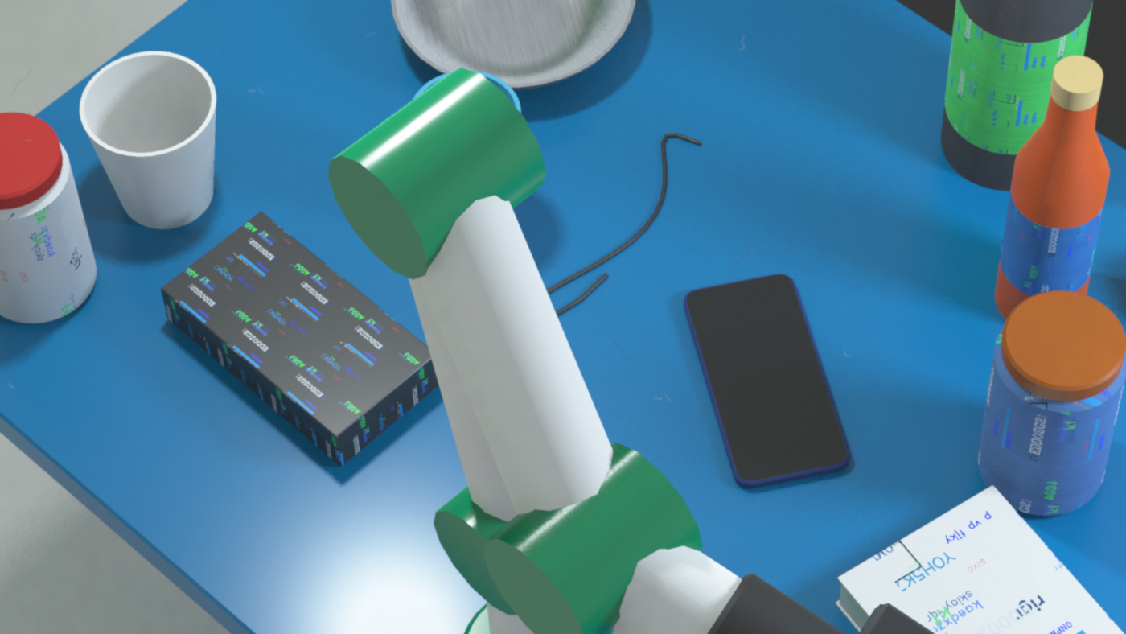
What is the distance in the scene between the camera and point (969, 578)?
1851 millimetres

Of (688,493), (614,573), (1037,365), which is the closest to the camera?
(614,573)

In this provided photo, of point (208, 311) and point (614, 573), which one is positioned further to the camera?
point (208, 311)

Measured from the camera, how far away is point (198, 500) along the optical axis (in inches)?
76.28

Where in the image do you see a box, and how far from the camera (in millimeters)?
(301, 337), 1966 millimeters

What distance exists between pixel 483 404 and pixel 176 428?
53.4cm

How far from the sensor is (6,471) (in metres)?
2.746

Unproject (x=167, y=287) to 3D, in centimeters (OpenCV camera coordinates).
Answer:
(-26.3, -2.0, 199.3)

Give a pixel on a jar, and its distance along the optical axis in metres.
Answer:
(1053,402), 1.810 metres

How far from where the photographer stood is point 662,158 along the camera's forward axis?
82.24 inches

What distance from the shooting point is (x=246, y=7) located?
2185 millimetres

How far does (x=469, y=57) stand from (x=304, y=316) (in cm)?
27.2

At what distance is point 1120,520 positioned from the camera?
6.265ft

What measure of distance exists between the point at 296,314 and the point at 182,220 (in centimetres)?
13.7

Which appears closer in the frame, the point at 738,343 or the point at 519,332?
the point at 519,332

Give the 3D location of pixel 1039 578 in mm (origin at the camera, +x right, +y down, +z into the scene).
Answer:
(294, 161, 1850)

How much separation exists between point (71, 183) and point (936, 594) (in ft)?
2.026

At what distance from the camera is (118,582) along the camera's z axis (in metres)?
2.674

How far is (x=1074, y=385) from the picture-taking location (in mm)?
1797
